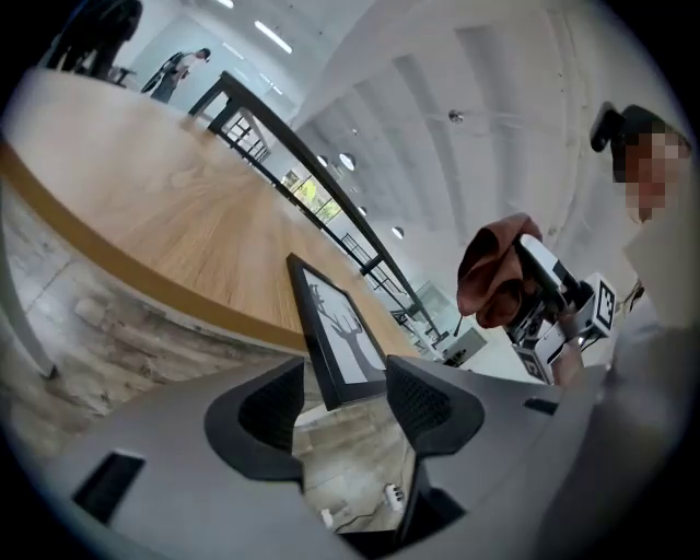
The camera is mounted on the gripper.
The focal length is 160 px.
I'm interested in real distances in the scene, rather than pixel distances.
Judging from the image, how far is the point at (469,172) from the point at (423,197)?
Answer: 1.968 m
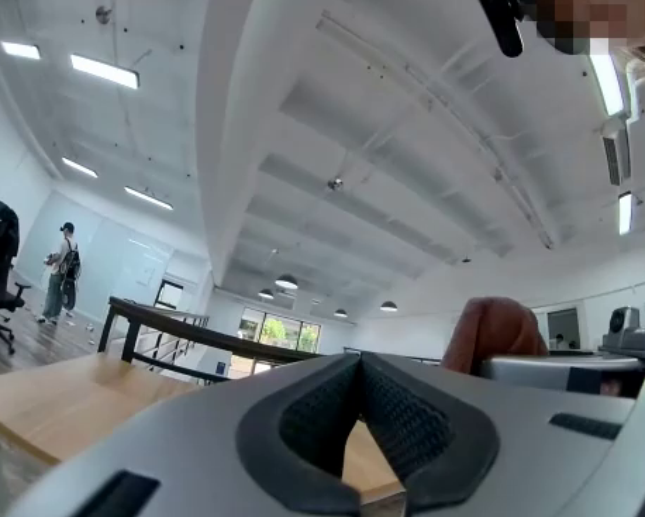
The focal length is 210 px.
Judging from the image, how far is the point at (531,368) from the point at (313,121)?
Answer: 3.120 m
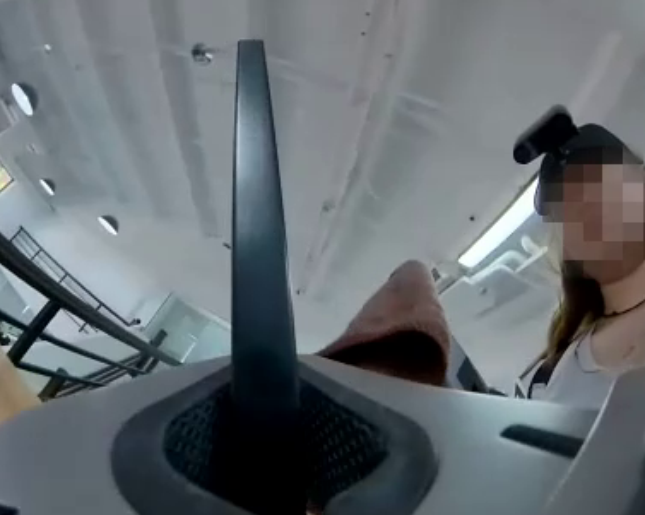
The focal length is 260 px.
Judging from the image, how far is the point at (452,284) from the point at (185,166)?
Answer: 4.205 m
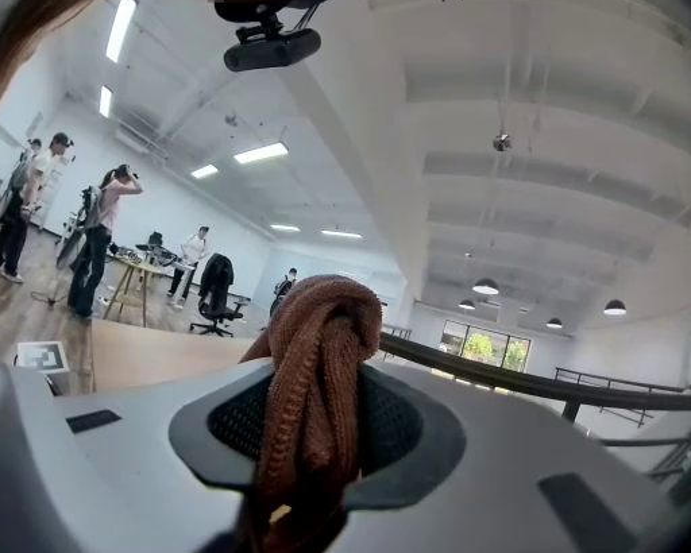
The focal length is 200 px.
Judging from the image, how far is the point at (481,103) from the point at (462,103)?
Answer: 0.226 m
